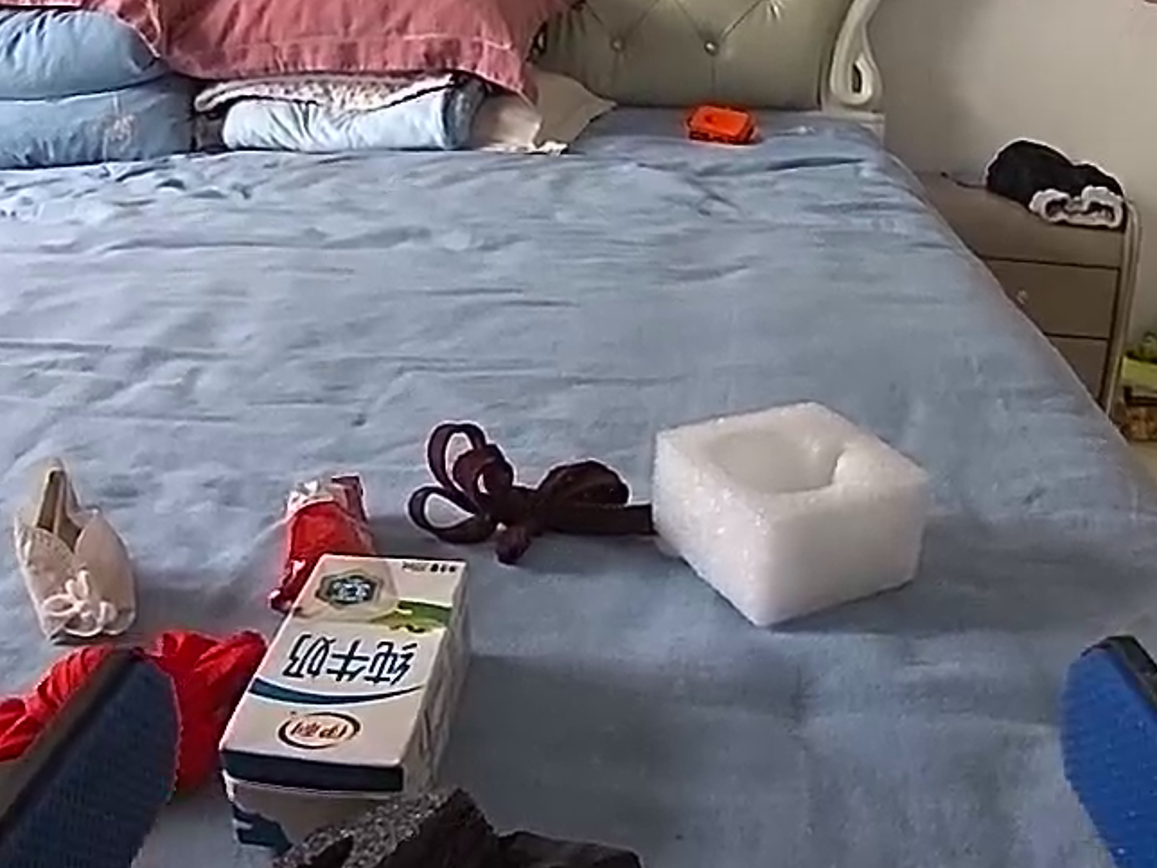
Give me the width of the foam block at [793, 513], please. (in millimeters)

~111 millimeters

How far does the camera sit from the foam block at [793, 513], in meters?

~0.40 meters

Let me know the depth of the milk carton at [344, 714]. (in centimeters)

~28 centimeters

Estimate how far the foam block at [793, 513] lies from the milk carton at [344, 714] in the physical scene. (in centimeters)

~19 centimeters

